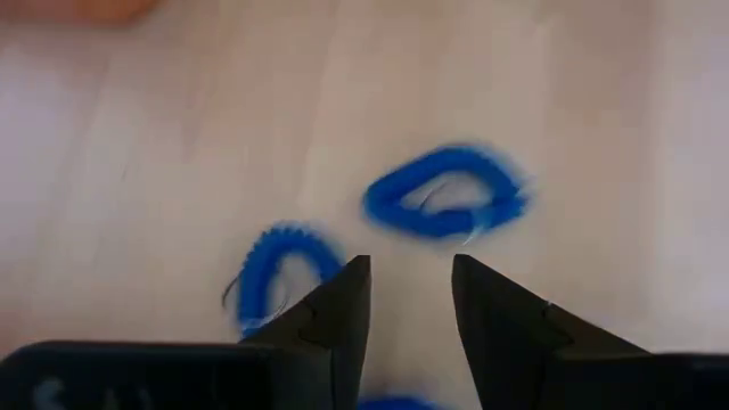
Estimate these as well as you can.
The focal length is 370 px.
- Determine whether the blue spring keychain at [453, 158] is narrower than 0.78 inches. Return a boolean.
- false
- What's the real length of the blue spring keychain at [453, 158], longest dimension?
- 2.1 inches
